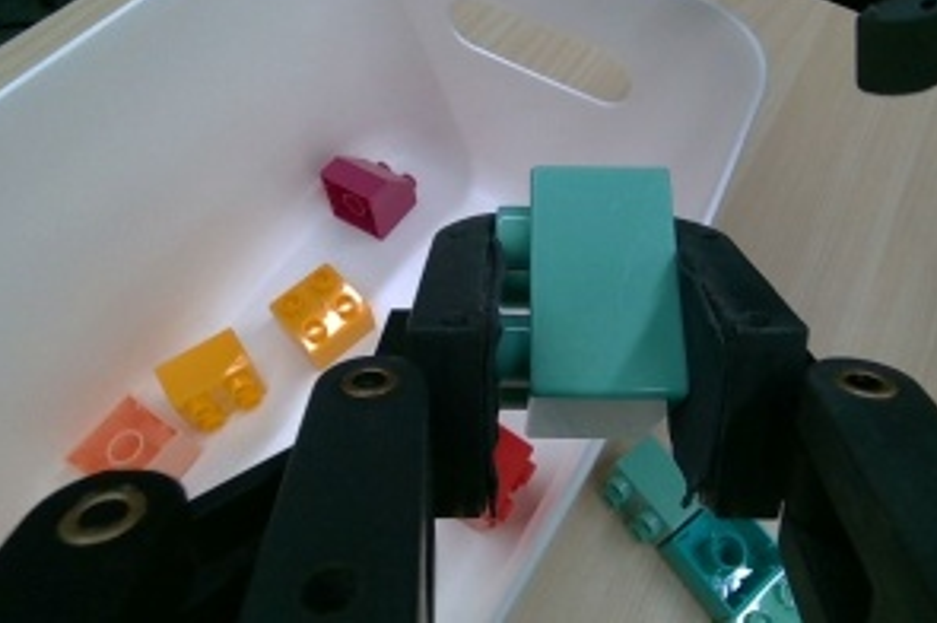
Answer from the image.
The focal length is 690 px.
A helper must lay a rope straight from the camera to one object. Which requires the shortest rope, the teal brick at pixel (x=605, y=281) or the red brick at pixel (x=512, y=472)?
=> the teal brick
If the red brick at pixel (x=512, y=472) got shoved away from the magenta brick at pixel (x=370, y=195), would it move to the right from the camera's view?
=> yes
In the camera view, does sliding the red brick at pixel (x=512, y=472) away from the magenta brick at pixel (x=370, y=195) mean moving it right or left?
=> right
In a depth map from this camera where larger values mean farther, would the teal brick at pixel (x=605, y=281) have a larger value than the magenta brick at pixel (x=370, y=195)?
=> no
